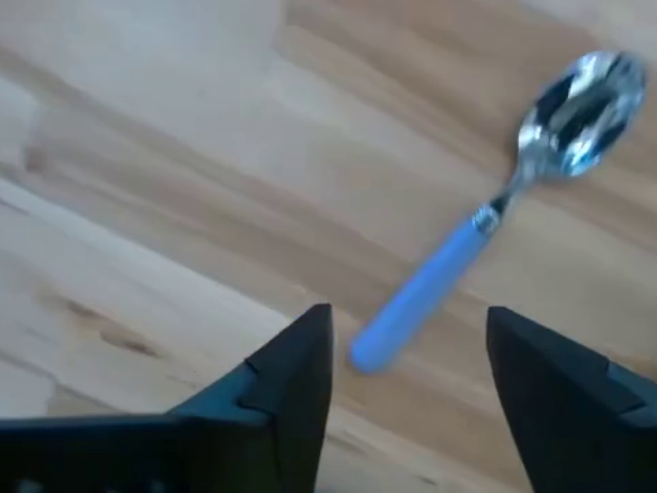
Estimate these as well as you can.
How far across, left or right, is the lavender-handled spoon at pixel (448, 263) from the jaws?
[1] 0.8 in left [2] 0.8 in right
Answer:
2
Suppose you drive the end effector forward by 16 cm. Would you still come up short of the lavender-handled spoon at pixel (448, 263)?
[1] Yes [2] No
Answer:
2
